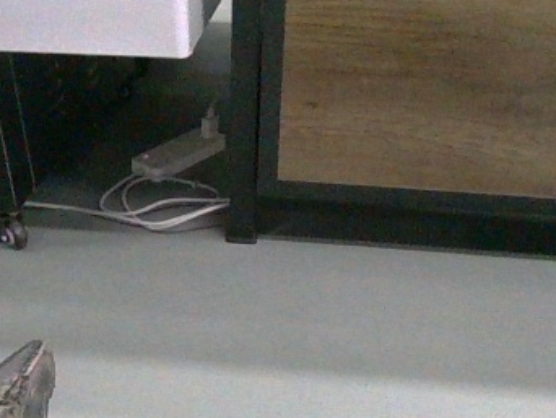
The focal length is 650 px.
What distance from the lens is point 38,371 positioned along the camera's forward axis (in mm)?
92

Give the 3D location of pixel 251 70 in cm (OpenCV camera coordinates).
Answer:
(-3.8, -18.9, 89.8)

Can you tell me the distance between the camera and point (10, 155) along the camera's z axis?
3.046 feet

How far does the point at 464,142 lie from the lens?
0.925 meters

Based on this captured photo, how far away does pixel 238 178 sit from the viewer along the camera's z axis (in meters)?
0.977

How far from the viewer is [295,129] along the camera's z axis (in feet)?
3.065

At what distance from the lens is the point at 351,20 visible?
0.859 m

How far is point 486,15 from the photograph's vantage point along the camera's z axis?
0.846 m

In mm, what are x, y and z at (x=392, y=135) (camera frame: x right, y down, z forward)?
(161, -103, 929)

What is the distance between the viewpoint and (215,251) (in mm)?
1017

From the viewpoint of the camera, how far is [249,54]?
2.913ft
